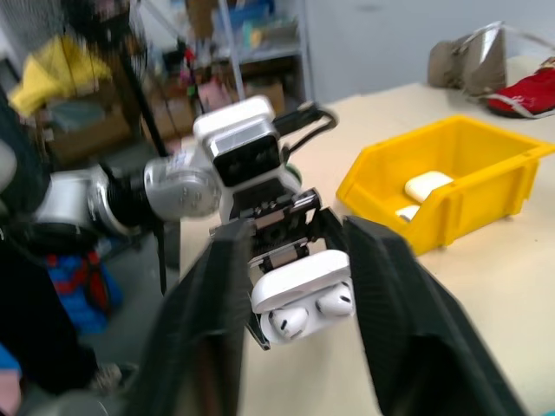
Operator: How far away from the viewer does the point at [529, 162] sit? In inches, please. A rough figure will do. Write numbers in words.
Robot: thirteen inches
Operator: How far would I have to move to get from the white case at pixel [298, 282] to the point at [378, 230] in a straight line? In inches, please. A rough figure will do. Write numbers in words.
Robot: three inches
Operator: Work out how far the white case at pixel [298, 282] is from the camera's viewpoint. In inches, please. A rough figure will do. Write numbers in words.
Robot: six inches
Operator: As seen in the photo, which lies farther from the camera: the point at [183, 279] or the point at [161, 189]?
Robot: the point at [161, 189]
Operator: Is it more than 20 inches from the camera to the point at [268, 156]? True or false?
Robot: false
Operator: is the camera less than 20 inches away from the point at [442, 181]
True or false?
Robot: true
